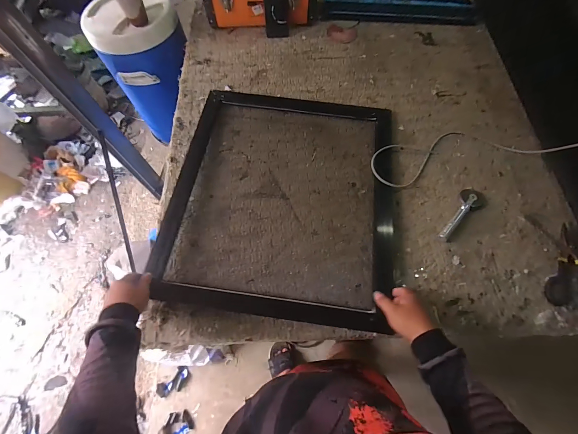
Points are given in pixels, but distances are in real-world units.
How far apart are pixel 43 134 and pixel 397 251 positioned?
96.34 inches

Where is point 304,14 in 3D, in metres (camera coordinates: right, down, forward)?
(0.049, -0.642, 0.875)

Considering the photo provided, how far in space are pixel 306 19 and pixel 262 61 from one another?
0.202 meters

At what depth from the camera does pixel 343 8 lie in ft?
3.024

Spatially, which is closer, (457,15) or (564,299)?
(564,299)

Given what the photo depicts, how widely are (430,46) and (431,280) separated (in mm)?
729

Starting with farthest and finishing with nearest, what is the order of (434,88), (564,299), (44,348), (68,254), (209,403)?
(68,254), (44,348), (209,403), (434,88), (564,299)

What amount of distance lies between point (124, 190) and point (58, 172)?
0.441 meters

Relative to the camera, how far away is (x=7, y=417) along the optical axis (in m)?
1.330

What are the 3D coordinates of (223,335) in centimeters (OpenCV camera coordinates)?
(-13.8, 24.8, 57.7)

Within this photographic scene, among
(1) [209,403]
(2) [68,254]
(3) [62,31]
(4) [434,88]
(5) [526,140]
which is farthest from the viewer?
(3) [62,31]

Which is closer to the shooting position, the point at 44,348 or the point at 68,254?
the point at 44,348

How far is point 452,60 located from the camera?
836 millimetres

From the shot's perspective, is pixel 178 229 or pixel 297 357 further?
pixel 297 357

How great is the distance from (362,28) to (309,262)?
78.6cm

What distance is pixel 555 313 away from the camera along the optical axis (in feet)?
1.901

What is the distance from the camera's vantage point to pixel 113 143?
1119mm

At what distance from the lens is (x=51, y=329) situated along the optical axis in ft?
4.921

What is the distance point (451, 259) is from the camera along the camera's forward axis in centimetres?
63.6

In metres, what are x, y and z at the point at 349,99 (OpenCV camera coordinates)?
(0.178, -0.346, 0.812)

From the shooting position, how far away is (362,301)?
59.4cm

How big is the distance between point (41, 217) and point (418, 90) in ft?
7.334

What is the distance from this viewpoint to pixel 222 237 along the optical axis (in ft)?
2.163
